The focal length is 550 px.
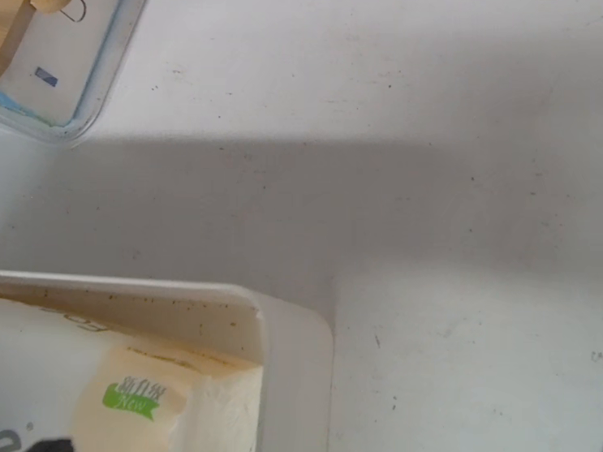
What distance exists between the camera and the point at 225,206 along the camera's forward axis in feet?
0.870

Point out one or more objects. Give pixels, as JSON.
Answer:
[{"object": "tissue box", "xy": [293, 435]}]

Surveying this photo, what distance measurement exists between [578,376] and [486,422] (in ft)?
0.128

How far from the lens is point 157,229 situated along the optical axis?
0.894 feet

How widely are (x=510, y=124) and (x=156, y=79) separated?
0.592 feet

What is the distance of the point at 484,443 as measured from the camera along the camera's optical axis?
0.721 feet

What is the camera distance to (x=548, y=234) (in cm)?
22.5

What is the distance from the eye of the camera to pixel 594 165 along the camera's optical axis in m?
0.224

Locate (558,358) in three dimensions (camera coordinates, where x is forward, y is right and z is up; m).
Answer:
(0.217, 0.102, -0.048)

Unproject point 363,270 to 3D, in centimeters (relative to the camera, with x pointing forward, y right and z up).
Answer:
(24.3, 2.8, -1.7)

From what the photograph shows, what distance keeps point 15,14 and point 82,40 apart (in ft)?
0.129

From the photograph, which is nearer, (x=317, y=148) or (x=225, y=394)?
(x=225, y=394)

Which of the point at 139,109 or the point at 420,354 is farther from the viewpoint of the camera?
the point at 139,109

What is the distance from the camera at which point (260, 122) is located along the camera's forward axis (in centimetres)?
26.8

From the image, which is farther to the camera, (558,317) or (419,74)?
(419,74)

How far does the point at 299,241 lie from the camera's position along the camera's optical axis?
0.252m

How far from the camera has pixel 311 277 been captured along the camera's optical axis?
249mm

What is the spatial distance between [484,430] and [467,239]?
0.229ft
